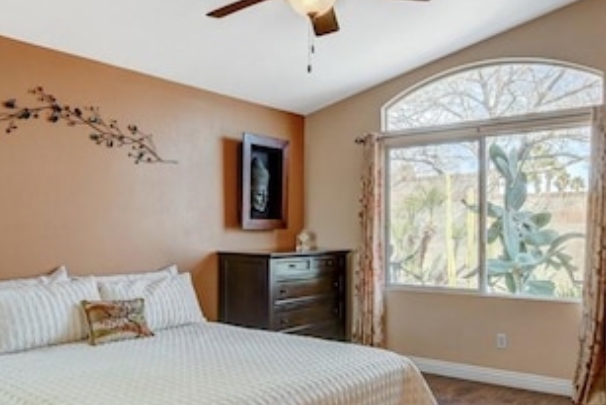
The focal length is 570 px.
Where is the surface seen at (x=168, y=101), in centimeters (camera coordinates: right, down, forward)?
(-112, -81, 464)

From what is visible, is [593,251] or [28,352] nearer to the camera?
[28,352]

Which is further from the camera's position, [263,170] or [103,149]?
[263,170]

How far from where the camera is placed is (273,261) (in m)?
4.71

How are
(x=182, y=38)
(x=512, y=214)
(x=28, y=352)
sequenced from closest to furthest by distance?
1. (x=28, y=352)
2. (x=182, y=38)
3. (x=512, y=214)

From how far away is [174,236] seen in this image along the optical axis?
15.2 ft

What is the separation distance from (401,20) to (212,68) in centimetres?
148

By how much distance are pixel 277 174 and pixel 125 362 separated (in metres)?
3.16

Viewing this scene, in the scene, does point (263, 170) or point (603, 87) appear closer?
point (603, 87)

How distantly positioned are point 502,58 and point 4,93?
12.7ft

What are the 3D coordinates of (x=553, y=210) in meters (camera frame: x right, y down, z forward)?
(1.98, 0.08, 4.70)

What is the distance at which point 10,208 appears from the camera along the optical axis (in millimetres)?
3528

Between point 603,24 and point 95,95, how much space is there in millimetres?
3840

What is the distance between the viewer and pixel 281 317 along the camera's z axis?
15.7 ft

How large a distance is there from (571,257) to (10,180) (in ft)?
13.7

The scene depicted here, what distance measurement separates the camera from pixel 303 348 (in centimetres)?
311

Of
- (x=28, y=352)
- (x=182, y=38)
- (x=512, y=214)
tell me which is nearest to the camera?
(x=28, y=352)

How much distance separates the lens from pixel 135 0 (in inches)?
137

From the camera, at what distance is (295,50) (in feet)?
14.9

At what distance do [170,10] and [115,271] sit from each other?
1892 millimetres

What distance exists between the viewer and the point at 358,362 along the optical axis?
9.42 ft

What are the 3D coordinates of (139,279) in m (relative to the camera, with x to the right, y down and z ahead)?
(-1.17, 0.55, 3.91)

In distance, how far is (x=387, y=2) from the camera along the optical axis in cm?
405
